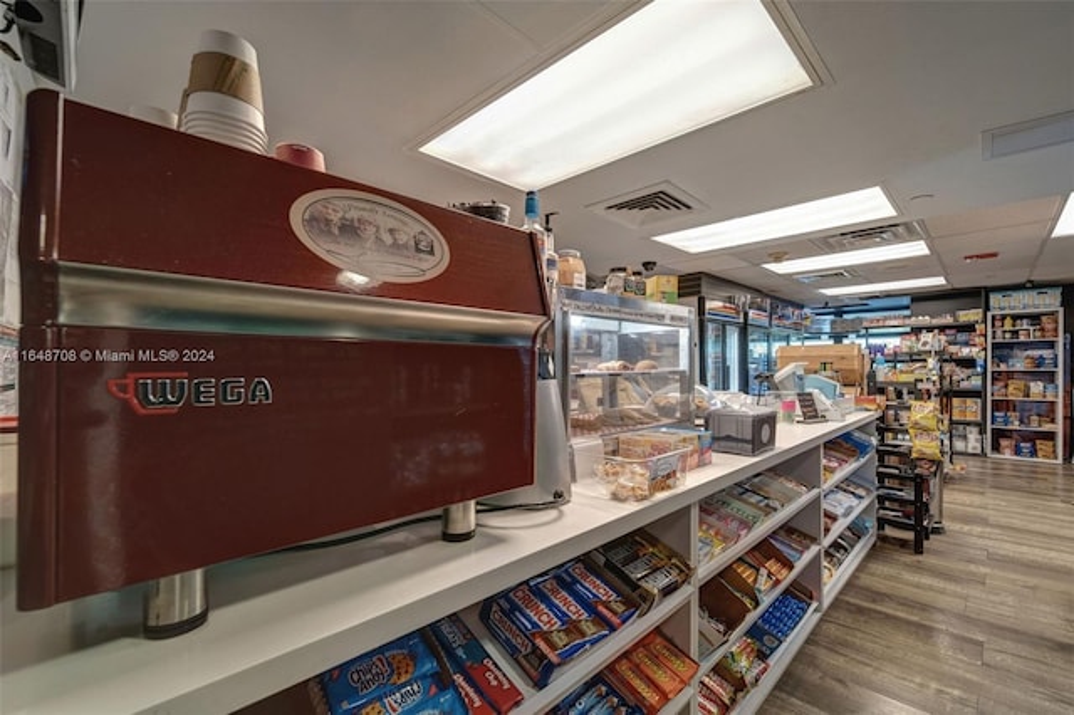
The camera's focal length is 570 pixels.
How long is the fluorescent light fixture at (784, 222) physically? About 1.308 m.
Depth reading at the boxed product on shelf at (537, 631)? About 0.837 m.
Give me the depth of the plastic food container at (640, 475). About 1.069 m.
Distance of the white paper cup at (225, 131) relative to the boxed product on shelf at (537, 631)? About 0.763 m.
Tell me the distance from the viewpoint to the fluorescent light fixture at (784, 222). About 3.183 m.
